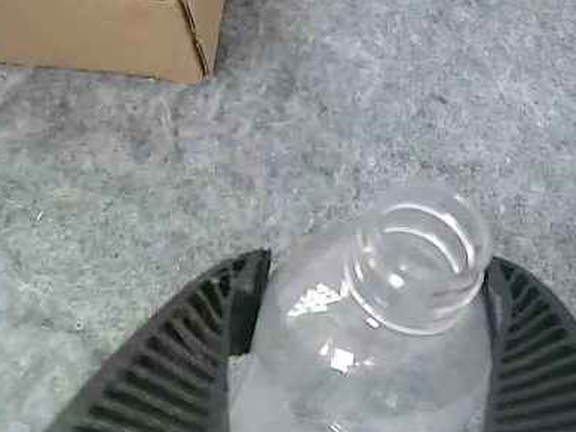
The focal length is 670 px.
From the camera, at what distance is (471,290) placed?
0.410 ft

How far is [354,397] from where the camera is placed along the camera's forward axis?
5.21 inches

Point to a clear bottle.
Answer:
(355, 379)

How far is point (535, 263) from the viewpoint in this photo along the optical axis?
0.20 meters

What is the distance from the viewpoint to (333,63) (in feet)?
0.73

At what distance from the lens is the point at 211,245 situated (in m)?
0.21

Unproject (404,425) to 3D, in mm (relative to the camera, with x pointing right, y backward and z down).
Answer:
(23, -134, 41)

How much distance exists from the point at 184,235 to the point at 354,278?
0.09 meters

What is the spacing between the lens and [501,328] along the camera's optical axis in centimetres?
10.9

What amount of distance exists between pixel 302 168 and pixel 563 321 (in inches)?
4.67

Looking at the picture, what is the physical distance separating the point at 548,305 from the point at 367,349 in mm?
35

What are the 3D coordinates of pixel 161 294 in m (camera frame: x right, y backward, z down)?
(-0.037, -0.206, 0.023)

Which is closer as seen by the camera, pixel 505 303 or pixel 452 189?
pixel 505 303

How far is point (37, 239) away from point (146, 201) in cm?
3.3

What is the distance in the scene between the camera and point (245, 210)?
21.1cm

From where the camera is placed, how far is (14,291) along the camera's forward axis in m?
0.21

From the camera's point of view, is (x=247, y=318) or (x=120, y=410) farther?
(x=247, y=318)

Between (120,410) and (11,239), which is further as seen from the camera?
(11,239)
